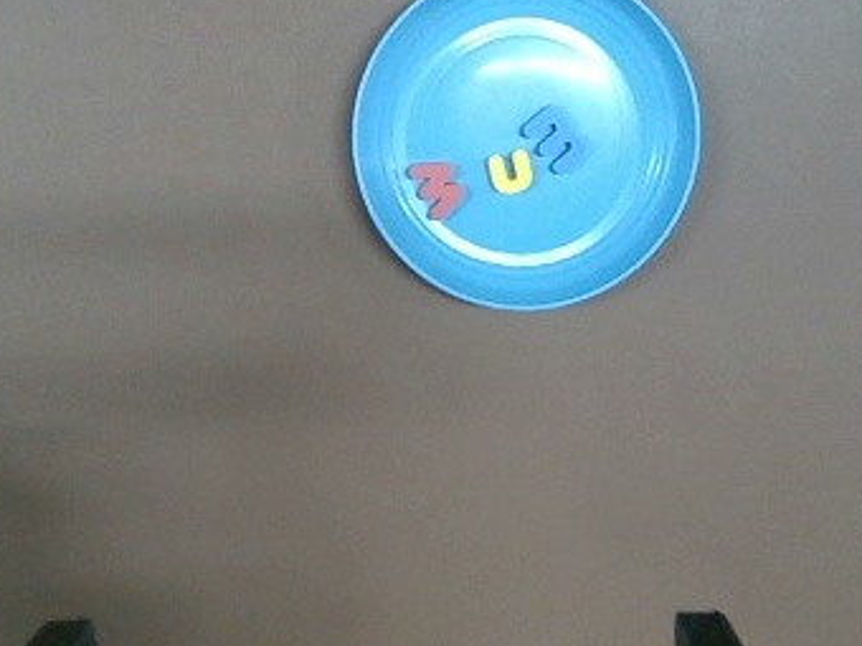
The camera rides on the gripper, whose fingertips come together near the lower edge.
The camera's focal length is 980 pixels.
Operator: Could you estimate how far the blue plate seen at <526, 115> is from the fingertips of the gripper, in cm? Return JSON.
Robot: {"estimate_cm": 43.8}
